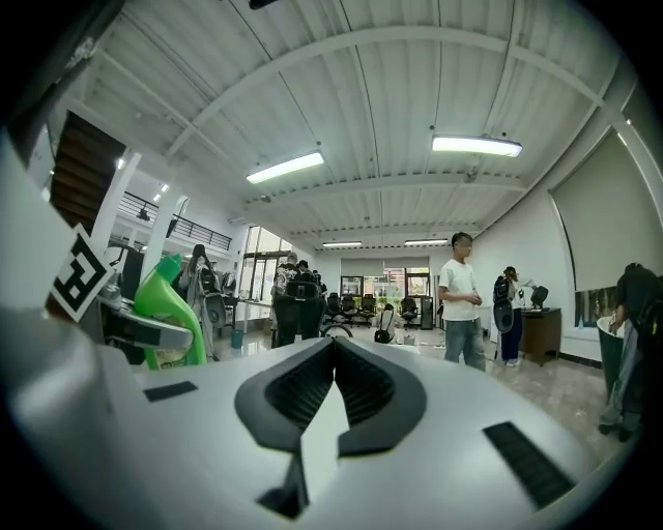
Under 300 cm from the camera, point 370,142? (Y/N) Y
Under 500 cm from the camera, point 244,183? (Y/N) Y
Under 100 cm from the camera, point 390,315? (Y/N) N
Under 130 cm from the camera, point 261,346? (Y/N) N
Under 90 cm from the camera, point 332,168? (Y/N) N
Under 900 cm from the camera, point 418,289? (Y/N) Y
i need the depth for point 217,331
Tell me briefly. Estimated at 238 cm.
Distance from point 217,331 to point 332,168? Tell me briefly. approx 351 cm
